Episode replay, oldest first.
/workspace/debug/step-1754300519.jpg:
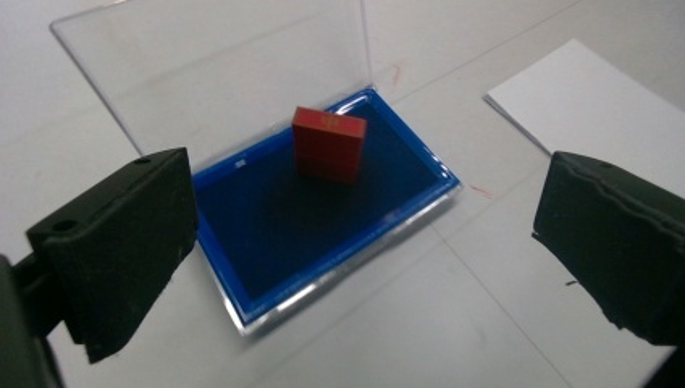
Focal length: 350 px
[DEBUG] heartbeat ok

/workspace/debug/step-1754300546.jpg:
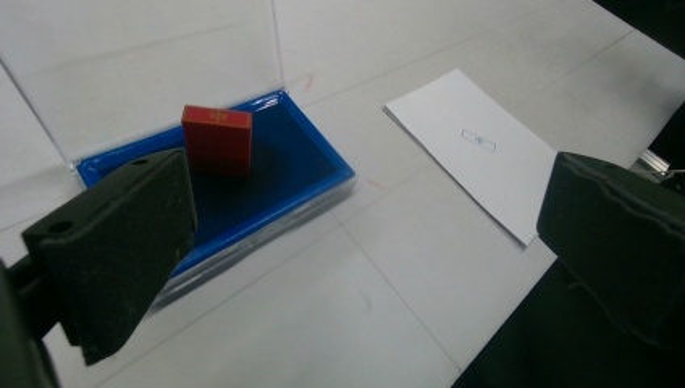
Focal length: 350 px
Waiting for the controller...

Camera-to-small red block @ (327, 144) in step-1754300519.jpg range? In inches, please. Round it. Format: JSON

{"result_in": 6}

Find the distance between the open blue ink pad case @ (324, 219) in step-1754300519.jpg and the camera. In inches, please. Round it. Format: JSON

{"result_in": 7}

